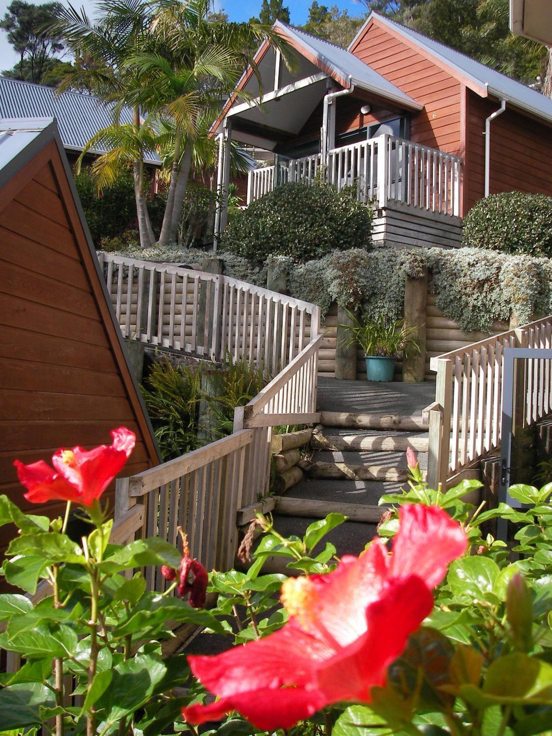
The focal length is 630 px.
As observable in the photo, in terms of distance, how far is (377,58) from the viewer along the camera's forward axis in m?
15.5

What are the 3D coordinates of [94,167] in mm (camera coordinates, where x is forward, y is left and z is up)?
(13961, 4016, 4440)

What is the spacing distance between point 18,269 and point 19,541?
2.88m

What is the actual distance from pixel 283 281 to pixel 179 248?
3.84 m

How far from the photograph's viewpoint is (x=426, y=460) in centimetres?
626

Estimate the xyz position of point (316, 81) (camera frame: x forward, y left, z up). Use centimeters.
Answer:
(1318, -85, 598)

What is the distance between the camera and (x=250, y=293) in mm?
8320

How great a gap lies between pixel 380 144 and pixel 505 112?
14.1 feet

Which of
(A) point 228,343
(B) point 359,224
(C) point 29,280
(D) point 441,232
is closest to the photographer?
(C) point 29,280

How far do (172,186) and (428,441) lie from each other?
32.0 ft

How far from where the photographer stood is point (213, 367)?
804 cm

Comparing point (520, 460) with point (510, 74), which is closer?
point (520, 460)

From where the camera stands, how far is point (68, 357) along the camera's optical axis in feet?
12.6

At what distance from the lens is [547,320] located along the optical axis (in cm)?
761

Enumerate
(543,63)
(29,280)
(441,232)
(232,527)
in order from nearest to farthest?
(29,280)
(232,527)
(441,232)
(543,63)

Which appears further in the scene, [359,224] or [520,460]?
[359,224]

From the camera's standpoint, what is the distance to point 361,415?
7152 millimetres

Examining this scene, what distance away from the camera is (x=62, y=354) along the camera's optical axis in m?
3.77

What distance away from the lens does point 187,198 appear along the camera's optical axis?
15.0 meters

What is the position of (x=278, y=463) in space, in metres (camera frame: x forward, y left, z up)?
(5.84, -0.02, -0.88)

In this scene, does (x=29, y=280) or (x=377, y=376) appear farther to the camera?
(x=377, y=376)

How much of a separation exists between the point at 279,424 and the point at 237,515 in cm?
115

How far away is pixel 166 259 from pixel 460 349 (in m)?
7.49
